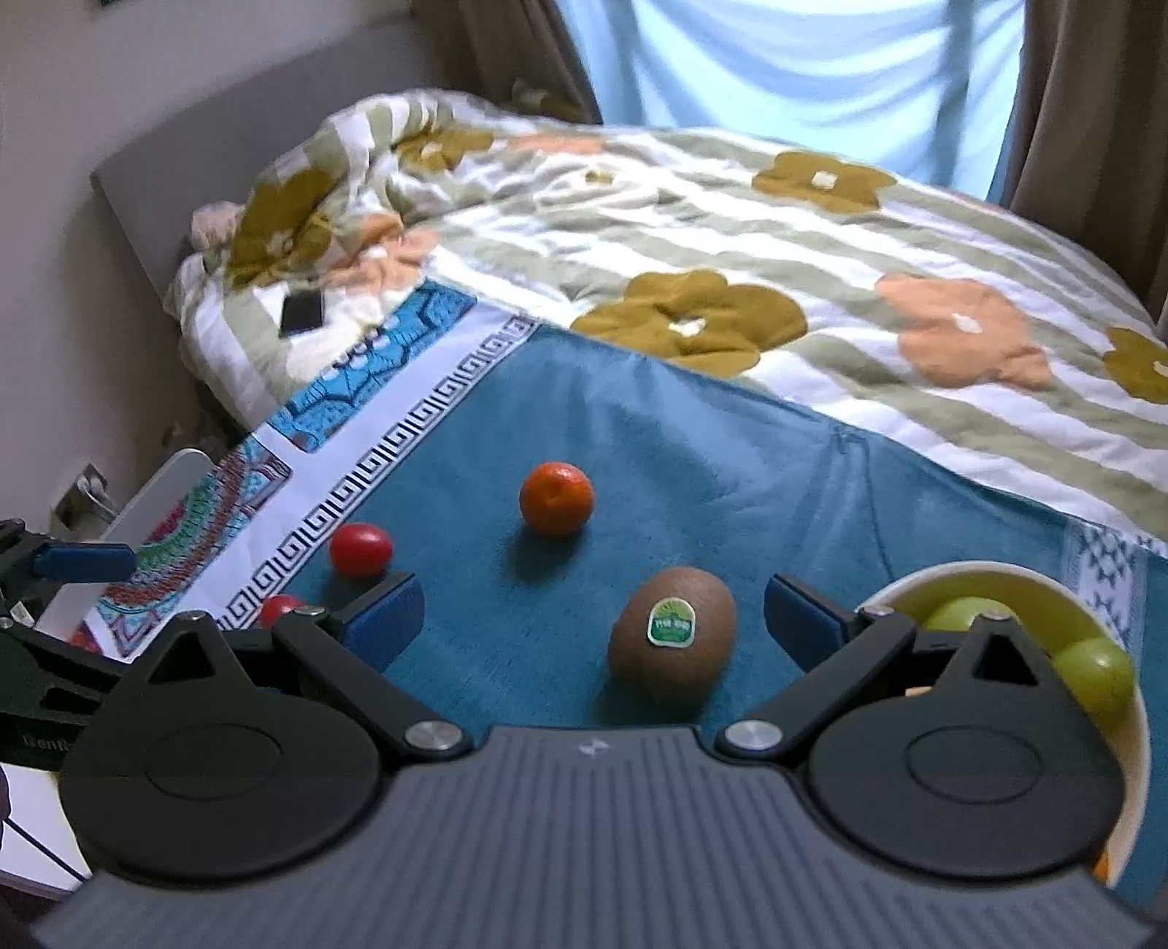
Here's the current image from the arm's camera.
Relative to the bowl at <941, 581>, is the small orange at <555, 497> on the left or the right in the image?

left

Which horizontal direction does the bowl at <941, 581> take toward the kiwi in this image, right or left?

left

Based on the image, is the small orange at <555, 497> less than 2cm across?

nope

